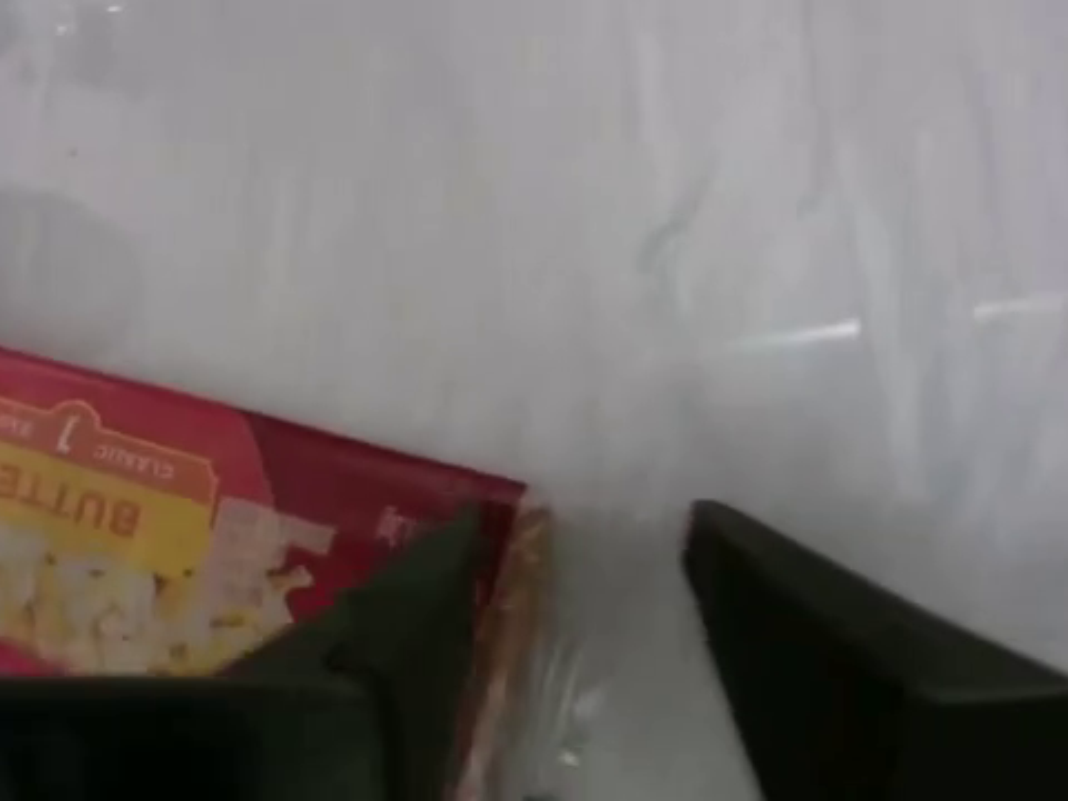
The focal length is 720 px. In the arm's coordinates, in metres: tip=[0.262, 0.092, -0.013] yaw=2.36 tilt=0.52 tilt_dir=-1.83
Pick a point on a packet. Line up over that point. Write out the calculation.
Packet: pixel (70, 521)
Where the gripper would land: (584, 525)
Gap right in the picture ≈ -0.071 m
Gap up in the picture ≈ 0.000 m
Picture right, in the arm's axes = (cos(yaw), sin(yaw)) = (cos(2.36), sin(2.36)) = (-0.710, 0.704)
Picture up, in the arm's axes = (-sin(yaw), cos(yaw)) = (-0.704, -0.710)
Move = gap right · picture right + gap up · picture up = -0.071 · (-0.710, 0.704) + 0.000 · (-0.704, -0.710) = (0.050, -0.050) m
New position = tip + move = (0.262, 0.092) + (0.050, -0.050) = (0.312, 0.042) m
Length of the move = √(0.050² + (-0.050)²) = 0.071 m
Lined up before moving (within 0.02 m)? 0.071 ≥ 0.02, so no
